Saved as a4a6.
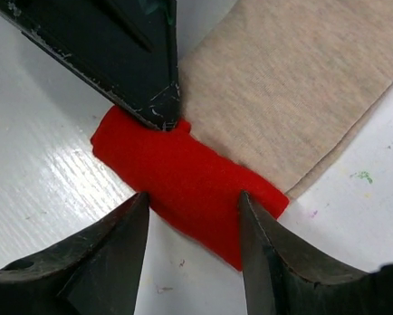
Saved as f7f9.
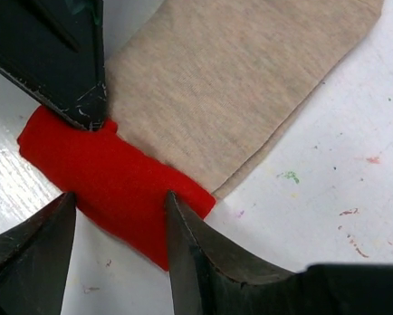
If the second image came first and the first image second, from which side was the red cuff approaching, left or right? left
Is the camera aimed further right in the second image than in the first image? yes
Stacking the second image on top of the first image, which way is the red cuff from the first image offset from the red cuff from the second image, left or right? right
